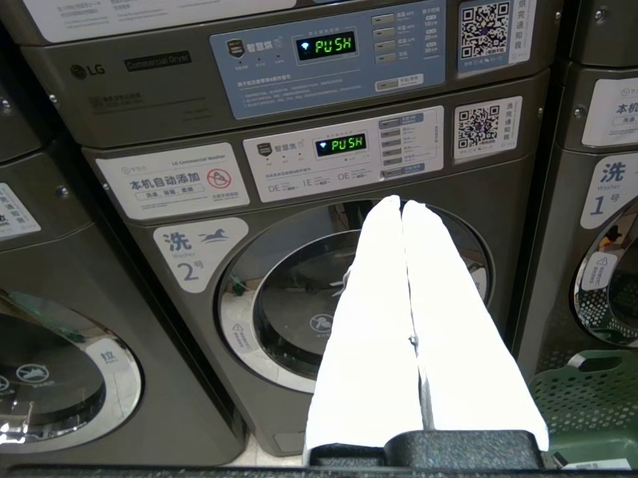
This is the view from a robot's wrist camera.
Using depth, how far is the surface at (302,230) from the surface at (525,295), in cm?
about 52.1 cm
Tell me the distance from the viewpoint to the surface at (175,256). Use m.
about 0.718 m
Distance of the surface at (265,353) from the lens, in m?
about 0.884 m
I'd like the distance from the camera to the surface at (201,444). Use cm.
about 113.3 cm
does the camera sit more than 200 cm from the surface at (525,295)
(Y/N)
N
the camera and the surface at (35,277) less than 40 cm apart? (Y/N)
N
